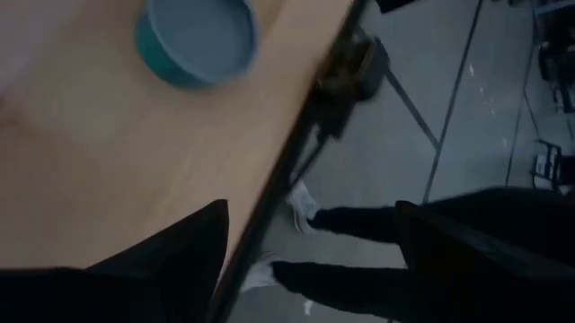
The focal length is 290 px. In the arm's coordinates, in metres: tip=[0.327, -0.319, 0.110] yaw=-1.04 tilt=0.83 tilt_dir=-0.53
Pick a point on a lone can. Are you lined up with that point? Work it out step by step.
Lone can: at (199, 40)
Spot straight below the gripper: (189, 196)
Offset right in the image ~ -0.008 m (measured in the arm's xy plane; from this camera angle, the point appears right of the landing spot)
Offset up in the image ~ 0.091 m
Image right, in the arm's axes = (cos(yaw), sin(yaw)) = (cos(-1.04), sin(-1.04)) = (0.506, -0.862)
Image up, in the arm's axes = (-sin(yaw), cos(yaw)) = (0.862, 0.506)
Move = offset right * image right + offset up * image up = -0.008 * (0.506, -0.862) + 0.091 * (0.862, 0.506) = (0.074, 0.053) m
Target = tip + move = (0.327, -0.319) + (0.074, 0.053) = (0.401, -0.266) m
Distance to move = sqrt(0.074**2 + 0.053**2) = 0.091 m
Lined up (within 0.02 m)? 0.091 >= 0.02, so no
